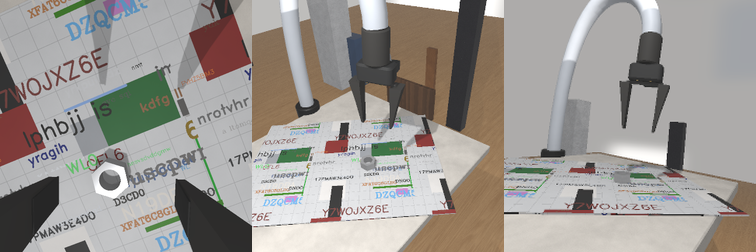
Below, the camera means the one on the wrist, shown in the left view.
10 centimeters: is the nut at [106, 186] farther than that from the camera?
yes
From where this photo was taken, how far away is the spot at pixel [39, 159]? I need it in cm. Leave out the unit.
27.0
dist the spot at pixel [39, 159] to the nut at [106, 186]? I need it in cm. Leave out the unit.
9.2
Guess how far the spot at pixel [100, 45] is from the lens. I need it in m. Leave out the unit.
0.250
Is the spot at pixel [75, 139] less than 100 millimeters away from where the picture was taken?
no
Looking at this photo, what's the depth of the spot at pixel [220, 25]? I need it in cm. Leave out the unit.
23.4
